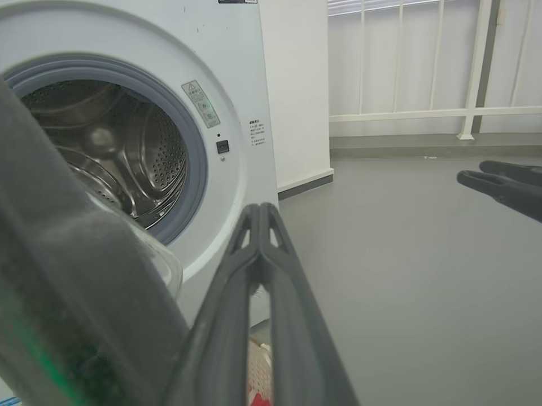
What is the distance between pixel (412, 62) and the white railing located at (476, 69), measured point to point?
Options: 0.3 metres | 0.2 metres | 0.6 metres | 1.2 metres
0.3 metres

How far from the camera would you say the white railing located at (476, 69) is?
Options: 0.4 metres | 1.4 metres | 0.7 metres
1.4 metres

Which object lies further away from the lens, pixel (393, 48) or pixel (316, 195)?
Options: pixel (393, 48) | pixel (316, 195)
pixel (393, 48)

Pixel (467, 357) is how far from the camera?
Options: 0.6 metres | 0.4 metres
0.6 metres

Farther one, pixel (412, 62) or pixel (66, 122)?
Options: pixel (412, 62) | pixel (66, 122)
pixel (412, 62)

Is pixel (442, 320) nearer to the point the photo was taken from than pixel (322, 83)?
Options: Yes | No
Yes

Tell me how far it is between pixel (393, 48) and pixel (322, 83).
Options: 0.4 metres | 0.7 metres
0.7 metres

